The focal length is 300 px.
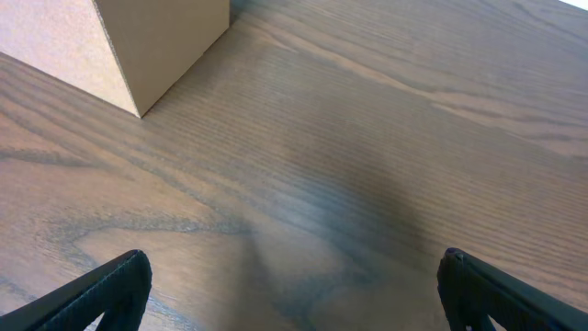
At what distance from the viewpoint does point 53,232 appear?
0.174m

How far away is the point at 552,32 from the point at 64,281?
1.945ft

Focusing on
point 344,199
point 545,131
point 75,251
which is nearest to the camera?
point 75,251

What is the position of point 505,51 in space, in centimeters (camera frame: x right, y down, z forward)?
(26.2, -13.7, 36.0)

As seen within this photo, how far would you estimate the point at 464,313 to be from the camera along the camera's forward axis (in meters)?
0.080

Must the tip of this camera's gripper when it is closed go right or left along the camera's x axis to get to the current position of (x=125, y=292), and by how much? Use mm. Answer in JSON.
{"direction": "left", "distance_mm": 48}

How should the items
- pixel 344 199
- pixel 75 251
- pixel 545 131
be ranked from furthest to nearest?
1. pixel 545 131
2. pixel 344 199
3. pixel 75 251

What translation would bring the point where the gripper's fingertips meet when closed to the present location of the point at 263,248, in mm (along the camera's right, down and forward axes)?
(-18, 19, 96)

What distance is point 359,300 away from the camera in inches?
7.28

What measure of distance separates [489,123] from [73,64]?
1.163ft

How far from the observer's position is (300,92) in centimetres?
26.6

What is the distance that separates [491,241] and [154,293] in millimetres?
235

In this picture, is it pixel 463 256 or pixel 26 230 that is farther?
pixel 26 230

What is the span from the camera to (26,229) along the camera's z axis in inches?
6.78

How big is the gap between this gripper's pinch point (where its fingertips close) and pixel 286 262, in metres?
0.098

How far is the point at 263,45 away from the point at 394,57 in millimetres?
140

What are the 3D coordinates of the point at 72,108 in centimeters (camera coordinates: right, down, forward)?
(-16.2, -4.1, 21.7)

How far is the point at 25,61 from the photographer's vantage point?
8.97 inches

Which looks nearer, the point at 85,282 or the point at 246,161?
the point at 85,282

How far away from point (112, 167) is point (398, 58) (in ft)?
0.938

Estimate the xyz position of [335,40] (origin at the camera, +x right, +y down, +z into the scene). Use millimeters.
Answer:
(47, -129, 312)

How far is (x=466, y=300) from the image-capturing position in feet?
0.255

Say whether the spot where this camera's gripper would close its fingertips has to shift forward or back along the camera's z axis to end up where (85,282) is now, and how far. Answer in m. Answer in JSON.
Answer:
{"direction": "back", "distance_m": 0.022}

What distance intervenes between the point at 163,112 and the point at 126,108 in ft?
0.083

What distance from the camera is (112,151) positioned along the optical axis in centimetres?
20.6

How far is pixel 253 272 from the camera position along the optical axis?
0.182m

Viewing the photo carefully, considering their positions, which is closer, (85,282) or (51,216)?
(85,282)
